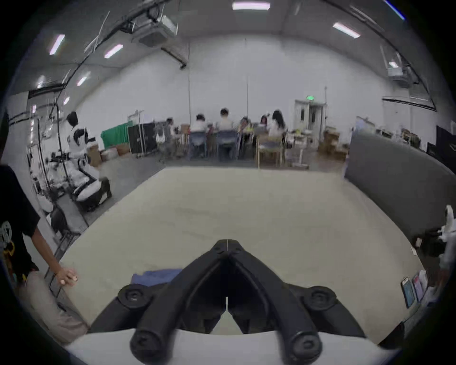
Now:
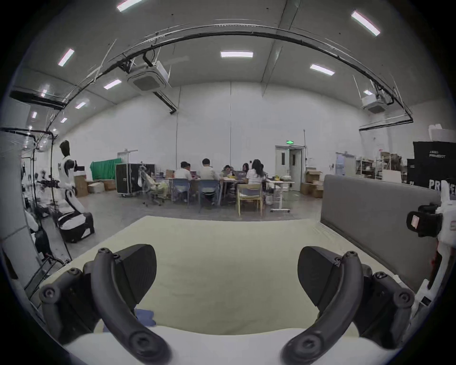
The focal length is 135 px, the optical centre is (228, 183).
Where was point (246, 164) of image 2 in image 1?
[264, 117]
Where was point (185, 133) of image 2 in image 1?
[198, 87]
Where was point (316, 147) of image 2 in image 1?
[337, 107]
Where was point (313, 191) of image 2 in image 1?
[331, 151]
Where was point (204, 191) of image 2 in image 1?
[222, 142]
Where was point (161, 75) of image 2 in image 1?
[168, 29]
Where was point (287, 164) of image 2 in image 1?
[306, 121]
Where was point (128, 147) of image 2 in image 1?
[139, 108]
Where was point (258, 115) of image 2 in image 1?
[277, 68]
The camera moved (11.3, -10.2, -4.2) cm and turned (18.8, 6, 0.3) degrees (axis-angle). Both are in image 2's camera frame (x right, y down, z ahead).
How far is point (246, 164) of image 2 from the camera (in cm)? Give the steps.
In image 1: (264, 117)
Lens distortion: too large to triangulate
Estimated depth ≈ 477.8 cm
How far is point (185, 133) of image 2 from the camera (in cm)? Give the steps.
In image 1: (198, 87)
Lens distortion: too large to triangulate
Estimated depth ≈ 595.8 cm
